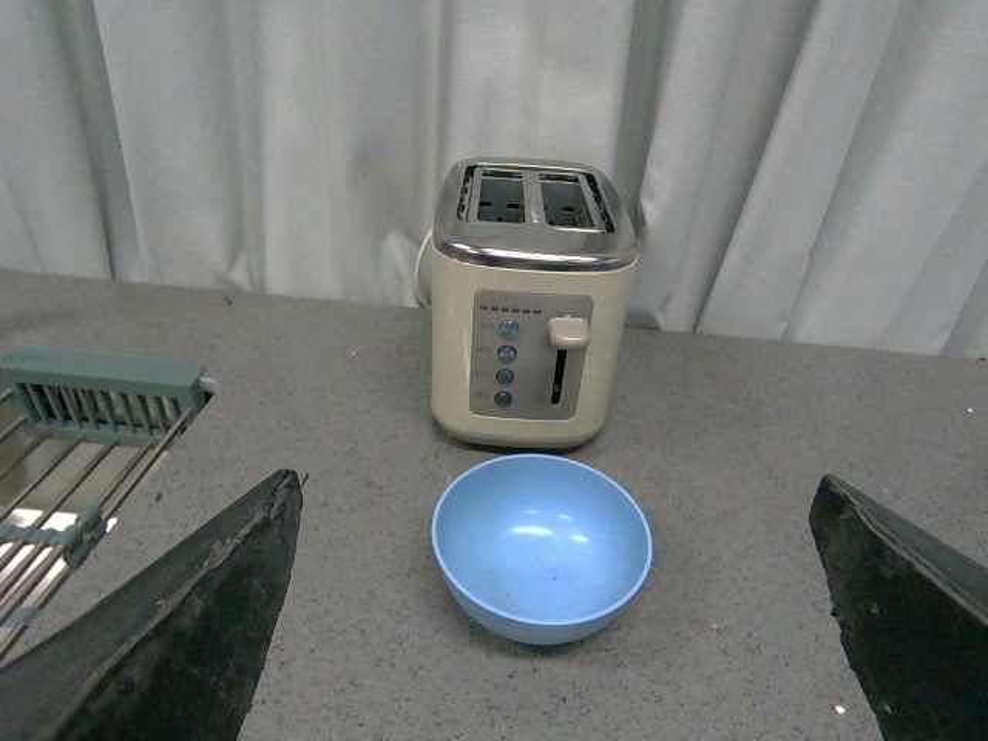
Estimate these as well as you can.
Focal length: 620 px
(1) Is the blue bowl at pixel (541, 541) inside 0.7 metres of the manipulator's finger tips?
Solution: yes
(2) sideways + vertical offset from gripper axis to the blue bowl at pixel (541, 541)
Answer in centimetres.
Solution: 2.4 centimetres to the right; 25.0 centimetres down
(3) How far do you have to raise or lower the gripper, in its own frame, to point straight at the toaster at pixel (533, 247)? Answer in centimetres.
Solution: 6.5 centimetres down
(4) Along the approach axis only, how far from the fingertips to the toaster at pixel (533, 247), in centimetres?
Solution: 33.0 centimetres
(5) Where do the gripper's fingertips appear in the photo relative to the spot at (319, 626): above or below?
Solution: above
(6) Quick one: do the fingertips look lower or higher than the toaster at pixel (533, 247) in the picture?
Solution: lower
